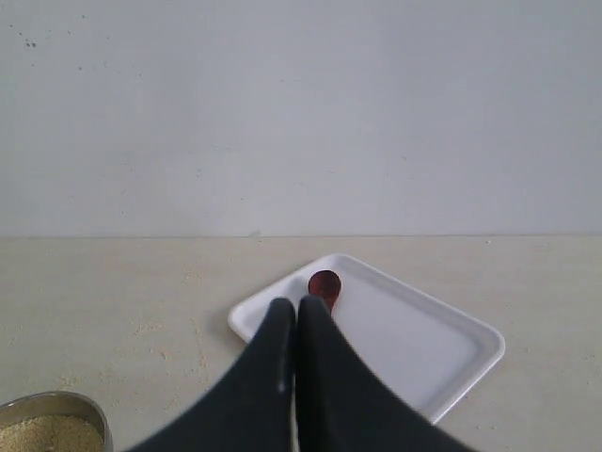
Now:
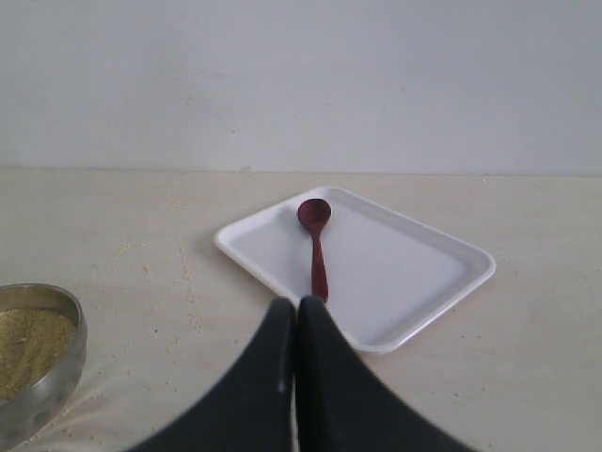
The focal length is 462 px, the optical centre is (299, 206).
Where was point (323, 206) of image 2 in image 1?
[333, 279]
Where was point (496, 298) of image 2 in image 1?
[508, 382]
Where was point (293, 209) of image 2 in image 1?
[304, 282]
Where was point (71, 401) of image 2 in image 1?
out of view
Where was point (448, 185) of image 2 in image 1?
[454, 249]
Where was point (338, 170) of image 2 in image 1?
[345, 234]
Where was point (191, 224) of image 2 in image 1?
[205, 300]
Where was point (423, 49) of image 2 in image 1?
[423, 122]
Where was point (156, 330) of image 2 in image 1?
hidden
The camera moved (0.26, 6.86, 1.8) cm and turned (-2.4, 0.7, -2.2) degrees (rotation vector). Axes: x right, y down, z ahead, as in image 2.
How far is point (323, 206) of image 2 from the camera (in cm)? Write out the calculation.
Match in image 1: (333, 279)
Lens distortion: small
Corrected for the turn = (333, 279) rotated by (2.4, -0.7, 2.2) degrees = (325, 260)
Disparity in y = 260 - 206 = 54 px
Pixels from centre = 260 - 206 = 54 px
Depth = (focal length × move down - pixels from centre × move ahead) / disparity = (462 × 6.86 - 54 × 1.8) / 54 = (3169.32 - 97.2) / 54 = 3072.12 / 54 = 56.9 cm
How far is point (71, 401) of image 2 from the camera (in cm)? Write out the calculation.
Match in image 1: out of view, so can't triangulate
Estimated depth ≈ 35.7 cm
